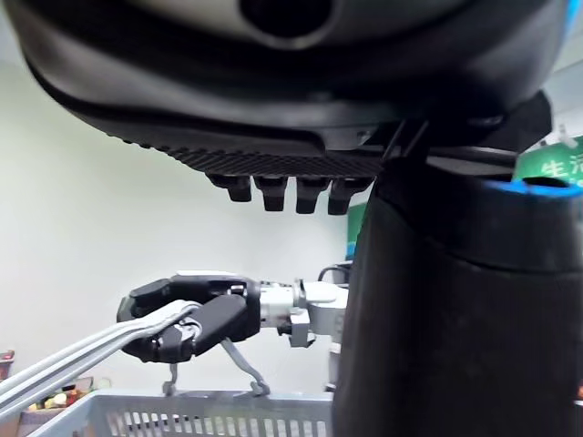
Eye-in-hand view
Between the spot at (500, 34) and the spot at (234, 155), the lens is nearest to the spot at (500, 34).
The estimated depth of the spot at (364, 348) from the camera is 67 mm.
From the lens, the spot at (368, 316) is about 67 mm away.
Measured from the camera, the spot at (547, 66) is 43 mm away.
The image puts the spot at (485, 271) at a depth of 55 mm.
The image puts the spot at (309, 299) at a depth of 326 mm.
As the crow flies, the spot at (485, 271) to the spot at (500, 34) is 40 mm.
